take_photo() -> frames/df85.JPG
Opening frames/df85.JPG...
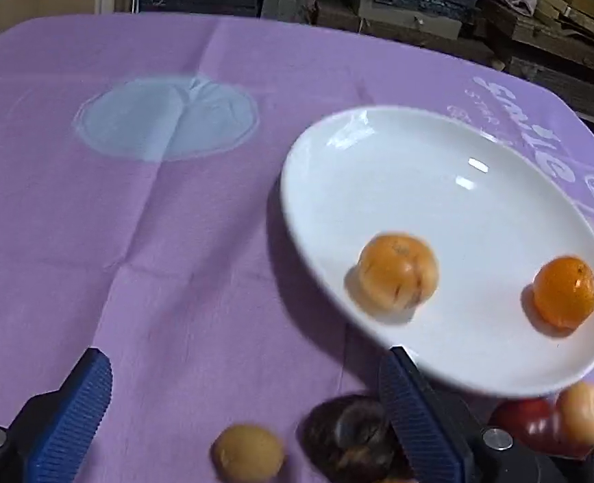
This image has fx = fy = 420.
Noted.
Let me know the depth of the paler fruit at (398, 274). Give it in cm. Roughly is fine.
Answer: Roughly 21 centimeters.
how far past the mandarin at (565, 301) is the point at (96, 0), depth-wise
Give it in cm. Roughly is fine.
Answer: My estimate is 75 centimeters.
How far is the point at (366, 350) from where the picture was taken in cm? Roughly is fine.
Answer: The camera is 22 centimeters from the point at (366, 350).
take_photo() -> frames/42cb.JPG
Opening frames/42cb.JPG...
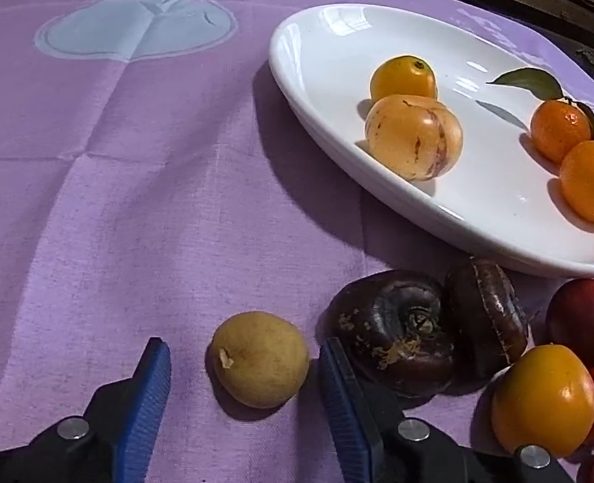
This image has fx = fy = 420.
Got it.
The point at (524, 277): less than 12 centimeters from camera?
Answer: no
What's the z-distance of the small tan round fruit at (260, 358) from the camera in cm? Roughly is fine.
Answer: Estimated at 11 centimeters.
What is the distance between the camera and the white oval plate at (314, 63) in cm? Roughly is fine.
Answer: 24 centimeters, roughly.
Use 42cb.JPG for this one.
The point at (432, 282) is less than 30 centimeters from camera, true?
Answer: yes
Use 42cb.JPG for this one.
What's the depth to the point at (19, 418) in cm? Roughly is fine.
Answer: Roughly 10 centimeters from the viewpoint.
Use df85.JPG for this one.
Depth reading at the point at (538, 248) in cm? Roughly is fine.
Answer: I'd say 30 centimeters.
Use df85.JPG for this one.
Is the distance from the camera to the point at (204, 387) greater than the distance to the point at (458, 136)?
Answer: no
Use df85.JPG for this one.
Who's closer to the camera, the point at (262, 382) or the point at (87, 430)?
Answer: the point at (87, 430)
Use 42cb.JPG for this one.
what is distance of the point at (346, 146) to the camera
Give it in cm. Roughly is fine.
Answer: It's roughly 16 centimeters from the lens.
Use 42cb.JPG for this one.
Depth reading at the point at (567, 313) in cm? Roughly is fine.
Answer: Roughly 14 centimeters.
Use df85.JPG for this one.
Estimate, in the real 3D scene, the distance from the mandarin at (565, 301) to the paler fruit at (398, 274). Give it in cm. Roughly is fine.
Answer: Approximately 12 centimeters.
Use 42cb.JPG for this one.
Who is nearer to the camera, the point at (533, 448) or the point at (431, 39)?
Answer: Closer: the point at (533, 448)
